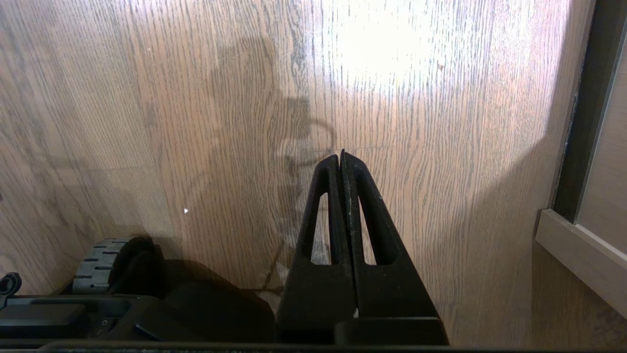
how far away is the surface at <481, 106> from the surface at <113, 177>
Report lengths in millimetres.
=> about 578 mm
Farther one, the surface at <557, 303> or the surface at <419, 107>?
=> the surface at <557, 303>
Using depth, how far is the surface at <419, 107> from the surface at <527, 204>? Report lengths in millimetres.
=> about 251 mm
Estimate how far from the lens the surface at <72, 52> is. Report lengths in millimetres.
=> about 440 mm
